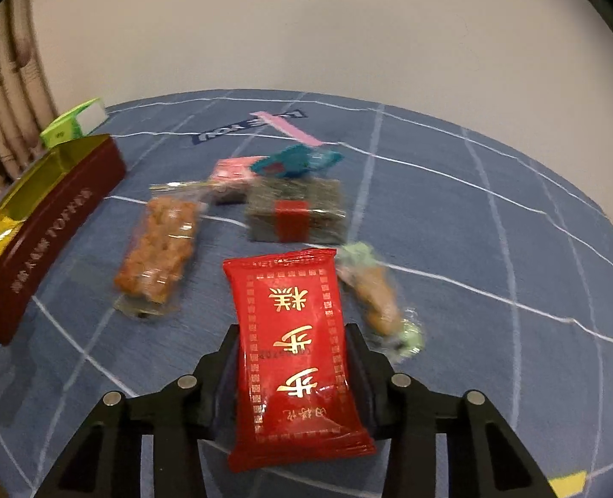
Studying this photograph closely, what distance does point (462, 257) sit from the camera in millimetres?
160

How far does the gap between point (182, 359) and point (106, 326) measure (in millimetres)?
62

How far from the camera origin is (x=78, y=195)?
17.2 cm

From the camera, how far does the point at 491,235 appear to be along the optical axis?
17.5 cm

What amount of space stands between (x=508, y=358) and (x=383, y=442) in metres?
0.09

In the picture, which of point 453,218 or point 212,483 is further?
point 453,218

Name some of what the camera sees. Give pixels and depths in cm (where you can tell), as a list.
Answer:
- pink packet [233,172]: 17.6 cm
- red packet [294,350]: 10.5 cm
- green-ended twist-wrapped sweet [375,295]: 12.7 cm
- teal wrapper [294,162]: 15.9 cm
- long clear-wrapped brown crunchy bar [156,252]

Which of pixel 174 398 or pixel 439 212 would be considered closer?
pixel 174 398

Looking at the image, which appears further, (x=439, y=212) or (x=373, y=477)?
(x=439, y=212)

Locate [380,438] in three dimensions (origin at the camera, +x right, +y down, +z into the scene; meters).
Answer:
(0.023, 0.057, 0.062)

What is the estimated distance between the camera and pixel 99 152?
0.603 feet

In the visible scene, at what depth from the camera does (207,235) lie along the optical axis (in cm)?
16.9

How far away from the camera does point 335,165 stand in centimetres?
22.2

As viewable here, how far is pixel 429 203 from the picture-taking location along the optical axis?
194 mm

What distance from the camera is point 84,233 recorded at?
0.17 m

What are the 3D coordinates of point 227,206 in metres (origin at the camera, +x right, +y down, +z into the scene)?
(-0.058, -0.032, 0.187)

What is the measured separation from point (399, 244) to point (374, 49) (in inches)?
12.11

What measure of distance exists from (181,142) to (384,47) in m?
0.30
